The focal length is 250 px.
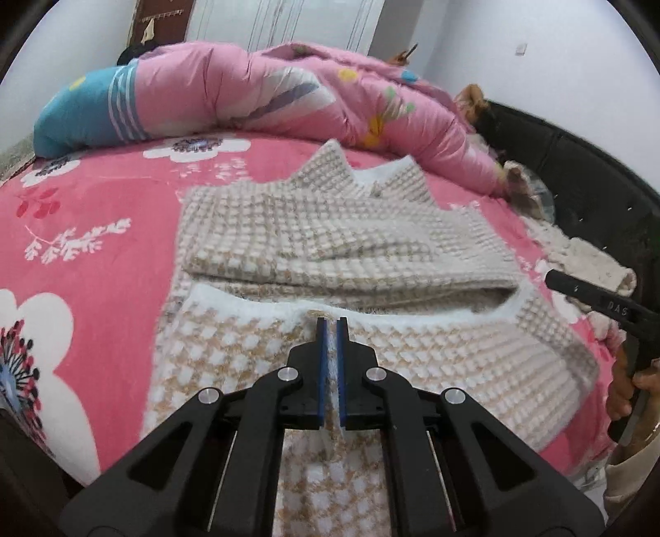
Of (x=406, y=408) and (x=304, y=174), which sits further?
(x=304, y=174)

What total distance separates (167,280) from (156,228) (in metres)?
0.088

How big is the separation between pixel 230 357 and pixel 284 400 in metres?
0.065

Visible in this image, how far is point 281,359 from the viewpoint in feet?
0.405

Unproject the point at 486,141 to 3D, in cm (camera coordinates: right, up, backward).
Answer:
(69.9, 54.5, -89.2)

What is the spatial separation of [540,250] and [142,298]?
74.4cm

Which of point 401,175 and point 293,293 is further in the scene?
point 401,175

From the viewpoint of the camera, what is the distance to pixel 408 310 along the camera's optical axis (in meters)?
0.217

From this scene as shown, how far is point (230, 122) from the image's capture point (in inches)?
22.77

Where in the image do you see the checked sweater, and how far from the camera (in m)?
[338,243], 0.236 m

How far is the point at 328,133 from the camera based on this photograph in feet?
2.002

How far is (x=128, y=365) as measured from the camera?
0.127 meters

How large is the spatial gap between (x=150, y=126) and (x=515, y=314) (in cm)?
79.4

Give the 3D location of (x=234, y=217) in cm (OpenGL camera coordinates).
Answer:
(-9.4, 4.4, -22.9)

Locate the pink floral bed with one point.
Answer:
[103,214]

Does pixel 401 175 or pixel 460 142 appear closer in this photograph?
pixel 401 175

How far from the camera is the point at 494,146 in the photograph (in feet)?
2.929

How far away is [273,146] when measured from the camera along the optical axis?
0.537 metres

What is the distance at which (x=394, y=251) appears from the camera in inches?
9.59
